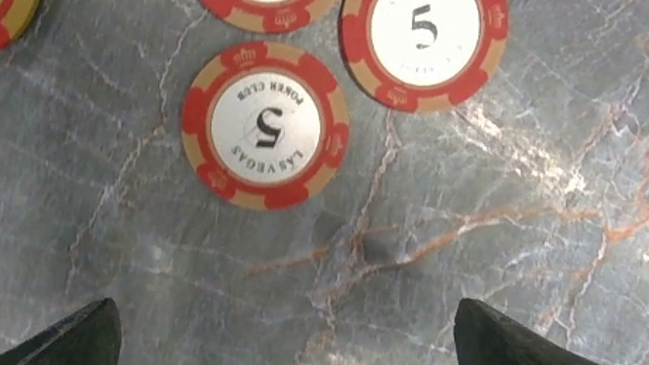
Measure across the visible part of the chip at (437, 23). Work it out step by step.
True size ≈ 4.0 cm
Edge pixels: (340, 23), (508, 23)
Size in pixels = 508 - 340 = 168 px
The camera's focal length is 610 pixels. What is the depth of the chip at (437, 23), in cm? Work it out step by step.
Depth = focal length × true size / size in pixels = 610 × 4.0 / 168 = 14.5 cm
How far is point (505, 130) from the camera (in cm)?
15.3
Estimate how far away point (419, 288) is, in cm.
16.2
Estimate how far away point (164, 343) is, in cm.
16.1
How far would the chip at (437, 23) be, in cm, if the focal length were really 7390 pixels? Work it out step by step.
Depth = focal length × true size / size in pixels = 7390 × 4.0 / 168 = 176.0 cm
